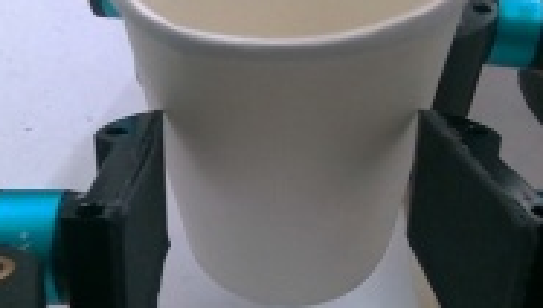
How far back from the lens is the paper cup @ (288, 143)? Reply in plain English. 9.9 centimeters from the camera.
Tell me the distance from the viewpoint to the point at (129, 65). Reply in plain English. That's 39.8 centimeters.
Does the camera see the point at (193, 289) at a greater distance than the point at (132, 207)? Yes.
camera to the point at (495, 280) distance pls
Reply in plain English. 8.2 centimeters from the camera.
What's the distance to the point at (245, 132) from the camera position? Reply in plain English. Somewhere near 9.9 centimeters.
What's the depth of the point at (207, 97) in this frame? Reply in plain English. It's 9.5 centimeters away.
